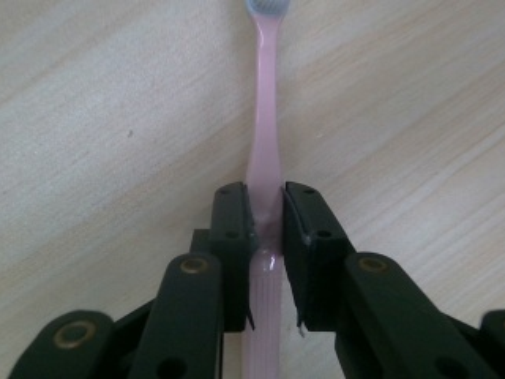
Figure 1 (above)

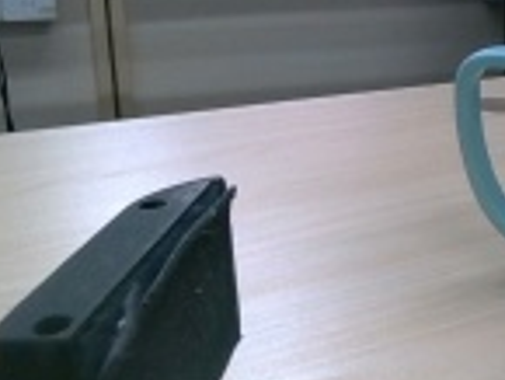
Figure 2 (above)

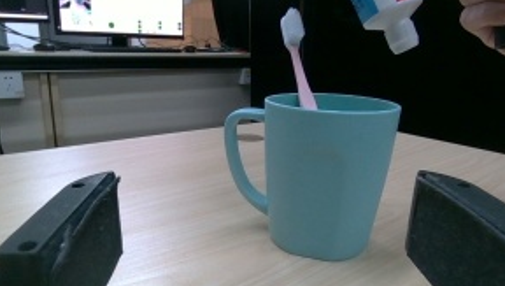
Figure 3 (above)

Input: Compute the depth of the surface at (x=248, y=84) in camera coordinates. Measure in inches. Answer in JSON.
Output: {"value_in": 78.0}
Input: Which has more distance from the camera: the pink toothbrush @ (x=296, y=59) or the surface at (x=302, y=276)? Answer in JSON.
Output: {"value": "pink toothbrush @ (x=296, y=59)"}
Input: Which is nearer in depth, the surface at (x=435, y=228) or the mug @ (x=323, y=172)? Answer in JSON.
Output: {"value": "surface at (x=435, y=228)"}
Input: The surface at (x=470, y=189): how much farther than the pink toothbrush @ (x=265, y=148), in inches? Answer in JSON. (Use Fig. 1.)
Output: {"value_in": 1.5}
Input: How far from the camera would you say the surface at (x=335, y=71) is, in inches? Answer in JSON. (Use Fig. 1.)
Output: {"value_in": 4.9}
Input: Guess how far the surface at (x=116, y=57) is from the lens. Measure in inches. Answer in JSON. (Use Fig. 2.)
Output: {"value_in": 60.8}
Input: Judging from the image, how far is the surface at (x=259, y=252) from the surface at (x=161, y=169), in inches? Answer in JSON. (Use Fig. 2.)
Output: {"value_in": 4.9}
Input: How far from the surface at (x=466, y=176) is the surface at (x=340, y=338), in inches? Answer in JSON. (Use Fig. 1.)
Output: {"value_in": 3.9}
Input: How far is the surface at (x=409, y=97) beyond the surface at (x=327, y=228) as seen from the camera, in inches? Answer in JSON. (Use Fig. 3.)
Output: {"value_in": 44.2}
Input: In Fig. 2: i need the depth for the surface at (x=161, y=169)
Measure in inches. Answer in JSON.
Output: {"value_in": 17.1}
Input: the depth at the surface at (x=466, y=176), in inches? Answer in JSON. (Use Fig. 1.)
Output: {"value_in": 5.6}
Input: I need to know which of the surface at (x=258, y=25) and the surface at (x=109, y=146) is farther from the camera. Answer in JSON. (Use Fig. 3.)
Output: {"value": "surface at (x=258, y=25)"}
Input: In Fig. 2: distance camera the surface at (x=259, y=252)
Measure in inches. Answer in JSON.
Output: {"value_in": 12.8}
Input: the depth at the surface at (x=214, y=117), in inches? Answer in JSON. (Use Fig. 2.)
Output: {"value_in": 21.1}
